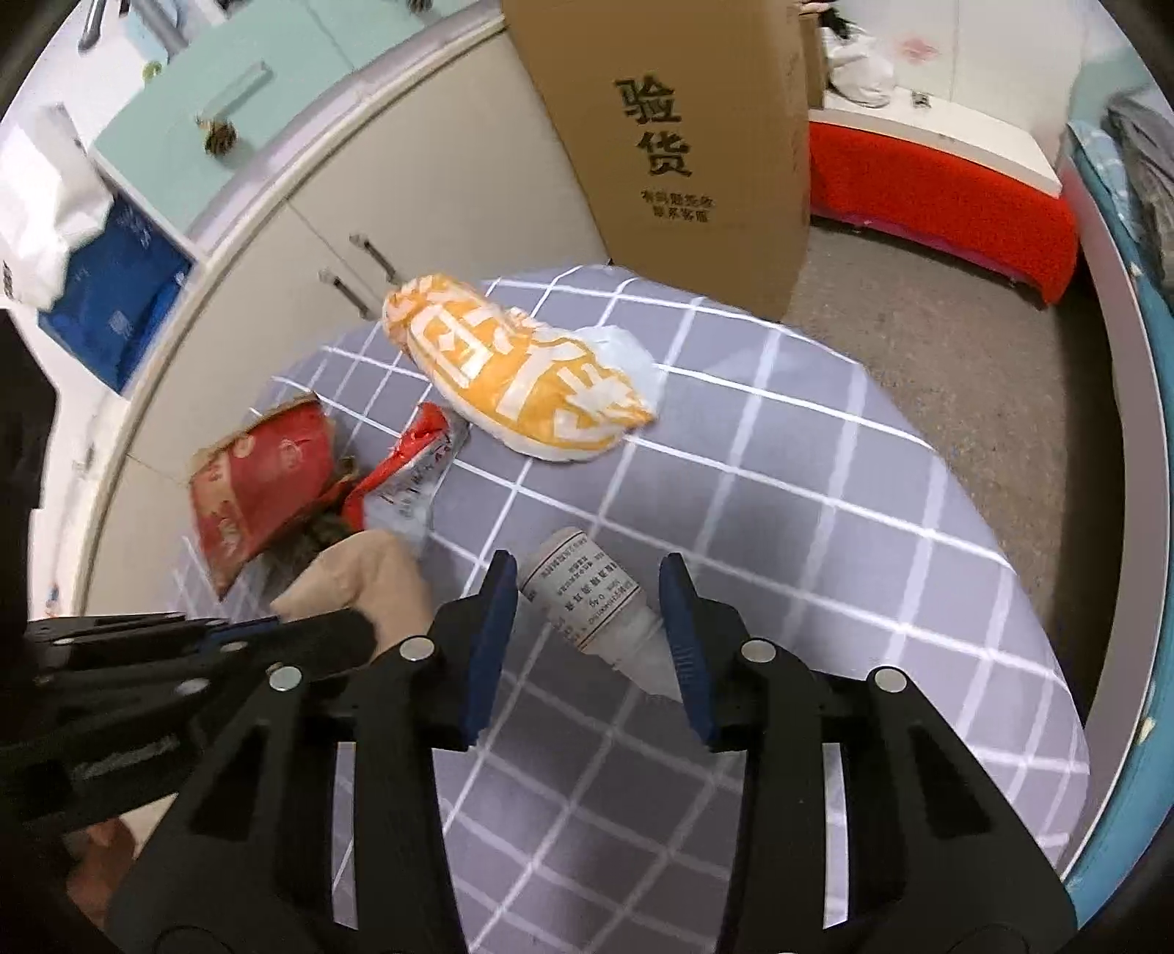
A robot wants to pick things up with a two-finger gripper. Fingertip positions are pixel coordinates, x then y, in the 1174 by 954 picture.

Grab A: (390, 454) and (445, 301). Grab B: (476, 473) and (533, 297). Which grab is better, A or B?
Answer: B

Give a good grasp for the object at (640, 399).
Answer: [[475, 469], [536, 299]]

